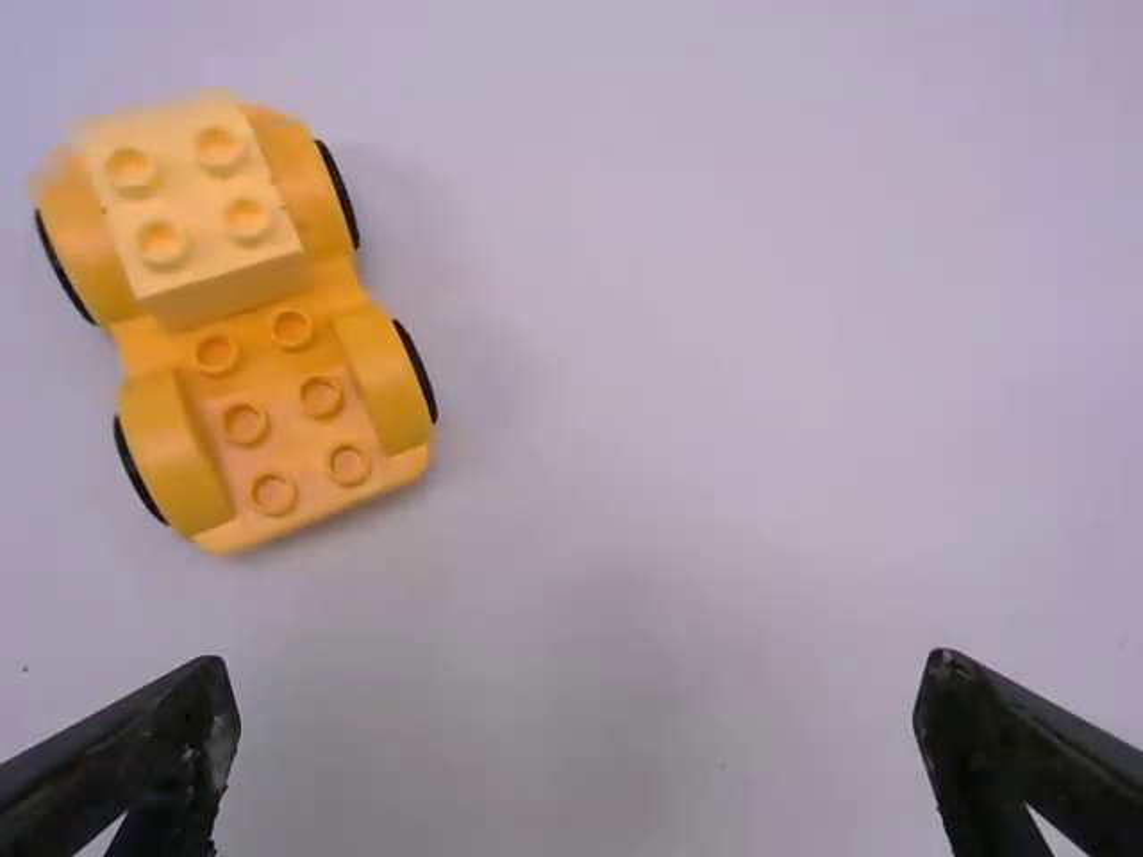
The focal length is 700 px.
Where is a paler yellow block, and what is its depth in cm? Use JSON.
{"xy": [193, 208], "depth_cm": 13.5}
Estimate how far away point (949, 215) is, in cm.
23.3
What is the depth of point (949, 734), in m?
0.086
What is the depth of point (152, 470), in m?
0.130
